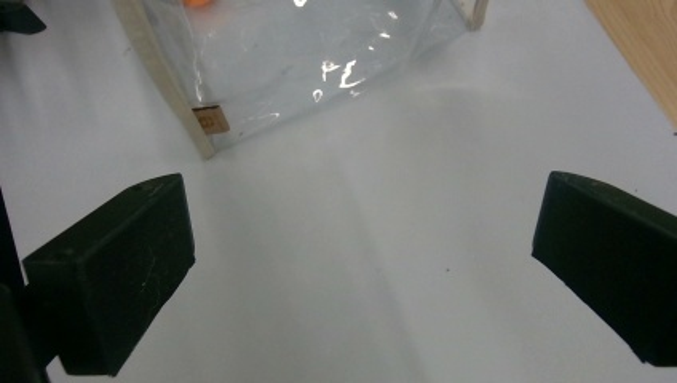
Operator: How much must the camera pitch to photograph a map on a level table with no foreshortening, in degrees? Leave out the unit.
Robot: 11
